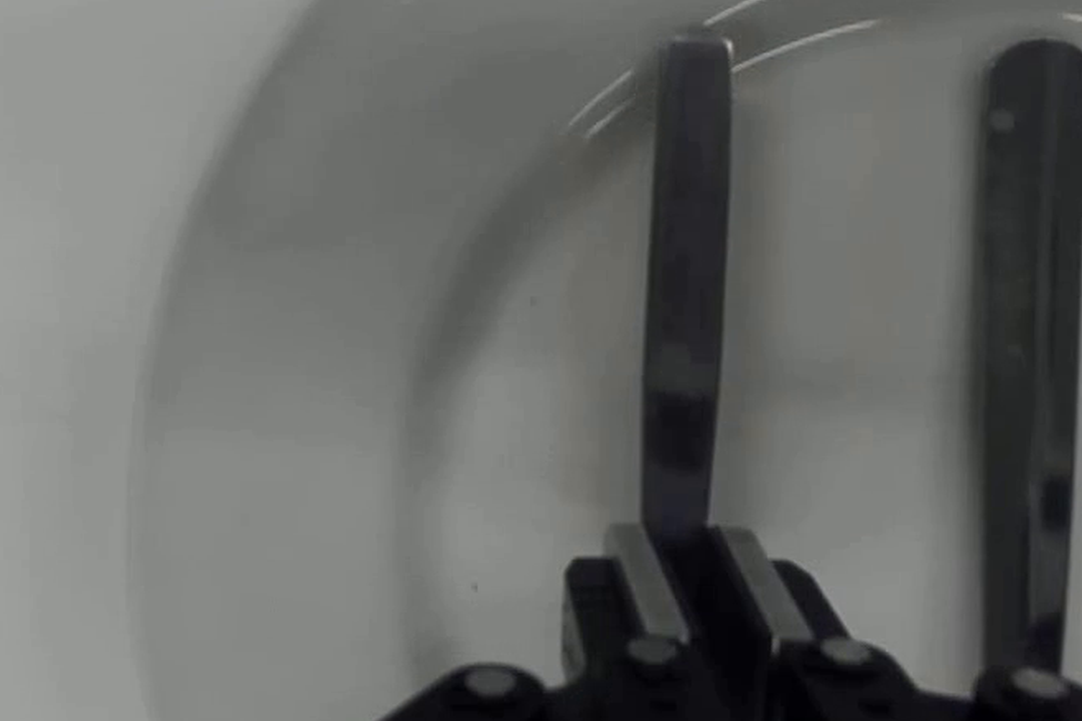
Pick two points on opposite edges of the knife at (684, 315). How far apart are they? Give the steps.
Physical span ~ 7.8 cm
Edge pixels: (676, 543), (696, 34)
Span in the image = sqrt((696 - 676)**2 + (543 - 34)**2) = 509 px
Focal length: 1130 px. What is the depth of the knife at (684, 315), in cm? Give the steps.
Depth = focal length * physical span / span in the image = 1130 * 7.8 / 509 = 17.3 cm
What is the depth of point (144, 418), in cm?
19.8
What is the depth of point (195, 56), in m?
0.192
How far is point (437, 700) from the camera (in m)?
0.119
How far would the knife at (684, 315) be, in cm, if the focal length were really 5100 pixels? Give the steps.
Depth = focal length * physical span / span in the image = 5100 * 7.8 / 509 = 78.2 cm
